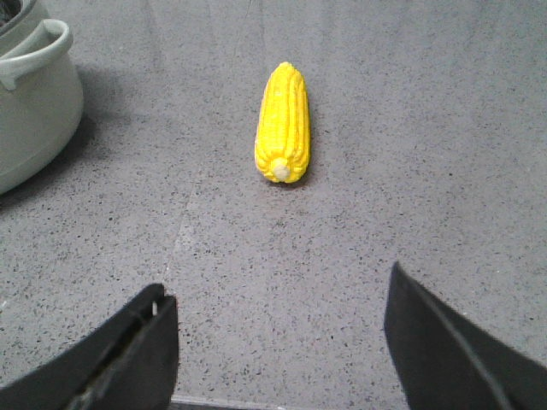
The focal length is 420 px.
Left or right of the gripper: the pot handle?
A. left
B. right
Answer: A.
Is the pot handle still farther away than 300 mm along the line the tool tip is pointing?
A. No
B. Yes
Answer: A.
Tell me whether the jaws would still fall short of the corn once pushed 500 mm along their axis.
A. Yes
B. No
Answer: B.
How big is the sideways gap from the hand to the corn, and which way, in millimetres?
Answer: 7 mm to the right.
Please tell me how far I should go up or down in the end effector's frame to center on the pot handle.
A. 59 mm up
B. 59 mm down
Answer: A.
